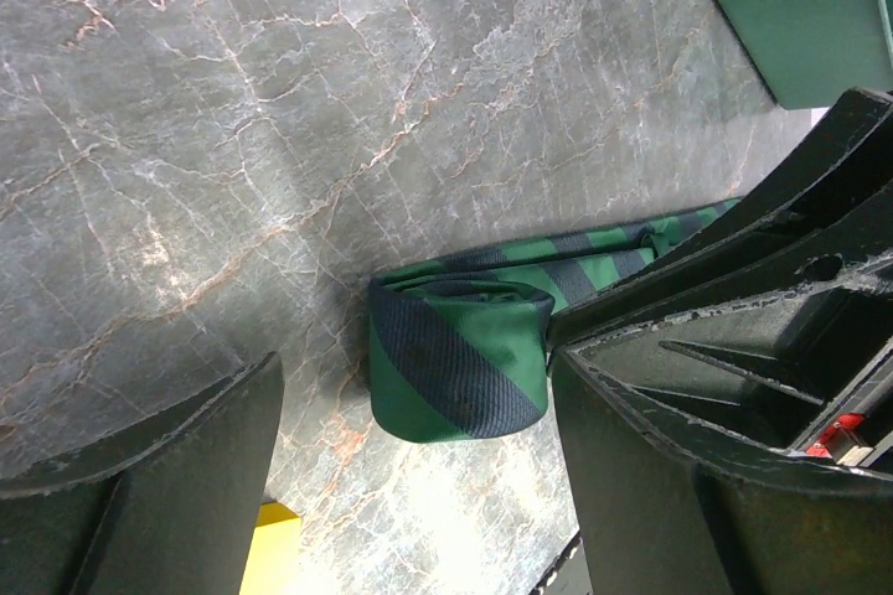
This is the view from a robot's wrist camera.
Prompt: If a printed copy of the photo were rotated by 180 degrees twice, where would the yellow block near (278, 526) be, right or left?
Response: Left.

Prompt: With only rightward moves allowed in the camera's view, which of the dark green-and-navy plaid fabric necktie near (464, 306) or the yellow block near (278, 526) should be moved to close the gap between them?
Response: The yellow block.

